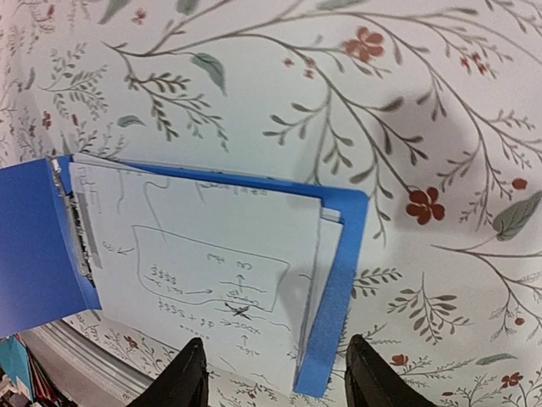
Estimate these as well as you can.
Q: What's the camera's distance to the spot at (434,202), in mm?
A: 117 millimetres
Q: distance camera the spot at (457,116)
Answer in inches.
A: 4.0 inches
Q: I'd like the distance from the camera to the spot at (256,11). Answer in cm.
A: 11.3 centimetres
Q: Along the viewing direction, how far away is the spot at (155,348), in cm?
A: 23.7 centimetres
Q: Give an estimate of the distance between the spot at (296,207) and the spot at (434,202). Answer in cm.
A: 6.6 centimetres
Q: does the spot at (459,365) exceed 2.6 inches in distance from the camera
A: Yes
